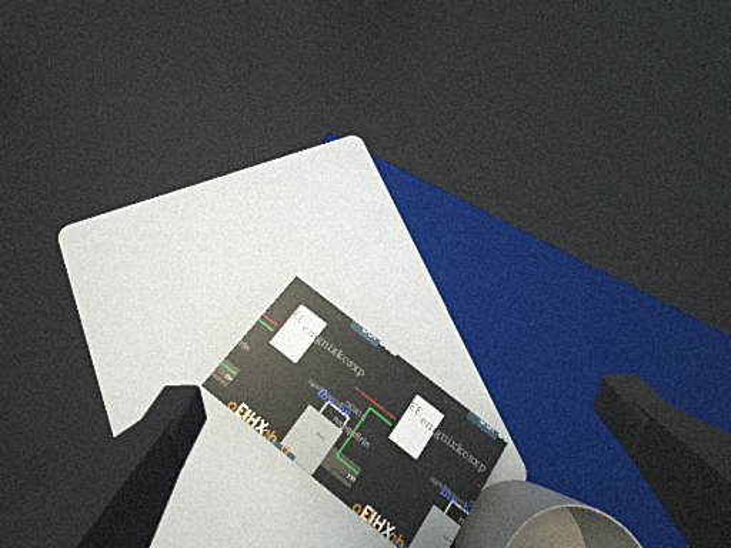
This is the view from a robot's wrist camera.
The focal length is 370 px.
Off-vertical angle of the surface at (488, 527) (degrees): 2
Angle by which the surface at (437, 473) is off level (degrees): 0
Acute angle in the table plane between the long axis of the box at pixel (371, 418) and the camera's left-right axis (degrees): 37
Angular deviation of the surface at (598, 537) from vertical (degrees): 3
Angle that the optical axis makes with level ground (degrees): 73
